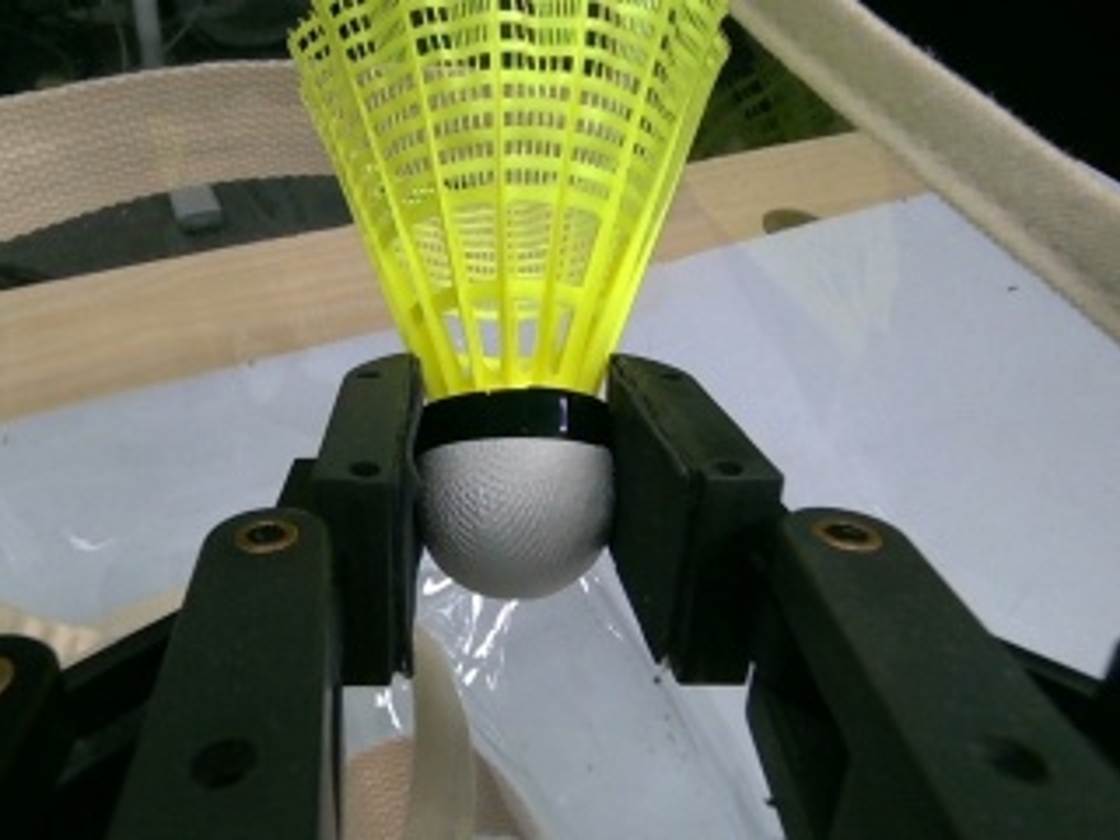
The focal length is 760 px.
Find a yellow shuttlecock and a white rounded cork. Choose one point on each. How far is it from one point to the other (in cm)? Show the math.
Yellow shuttlecock: at (516, 194), depth ~ 8.9 cm
White rounded cork: at (516, 512), depth ~ 8.9 cm
Offset across the image ~ 3.7 cm
Depth offset = 8.9 - 8.9 = 0.0 cm
Distance = sqrt(offset across the image**2 + depth offset**2) = sqrt(3.7**2 + 0.0**2) = 3.7 cm
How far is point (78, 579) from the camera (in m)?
0.253
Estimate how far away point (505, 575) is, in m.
0.092
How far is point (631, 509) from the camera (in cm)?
9.2
